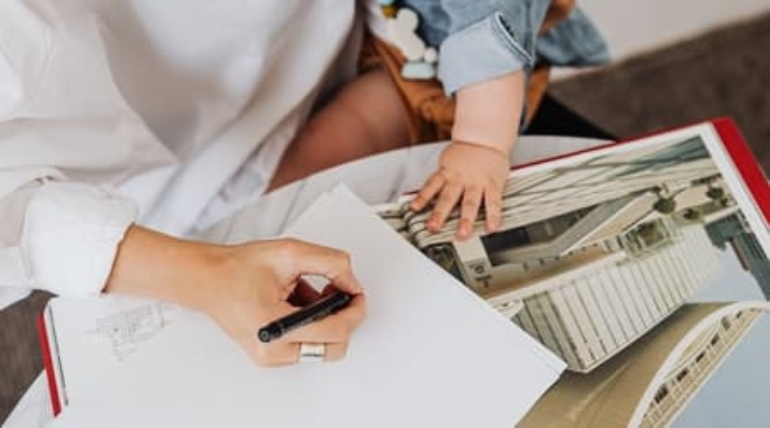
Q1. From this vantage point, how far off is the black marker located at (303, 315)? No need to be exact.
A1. 47 inches

